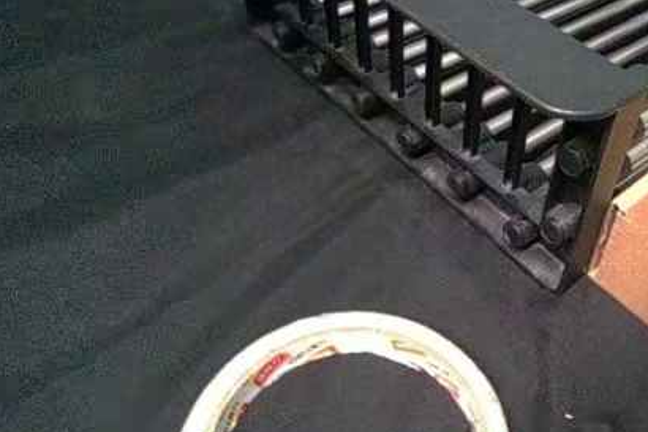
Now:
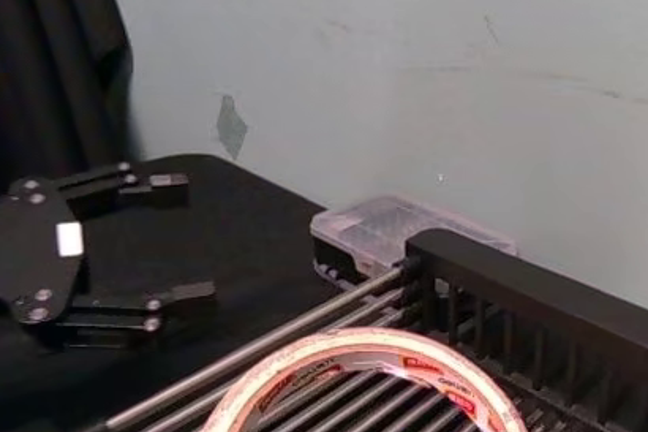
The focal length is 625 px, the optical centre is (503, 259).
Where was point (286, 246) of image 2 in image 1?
out of view
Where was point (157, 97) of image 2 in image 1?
out of view
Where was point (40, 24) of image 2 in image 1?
out of view
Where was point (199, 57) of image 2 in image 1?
out of view
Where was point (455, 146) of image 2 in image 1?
out of view
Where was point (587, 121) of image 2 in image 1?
out of view
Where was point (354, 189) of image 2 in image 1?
out of view
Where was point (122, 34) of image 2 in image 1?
out of view
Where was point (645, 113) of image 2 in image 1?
out of view
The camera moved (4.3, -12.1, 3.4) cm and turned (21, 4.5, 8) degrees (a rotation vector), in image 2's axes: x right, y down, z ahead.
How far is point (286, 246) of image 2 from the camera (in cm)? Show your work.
Match in image 1: out of view, so can't triangulate
Estimated depth ≈ 57.5 cm
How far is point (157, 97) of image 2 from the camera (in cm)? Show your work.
Match in image 1: out of view, so can't triangulate
Estimated depth ≈ 83.9 cm
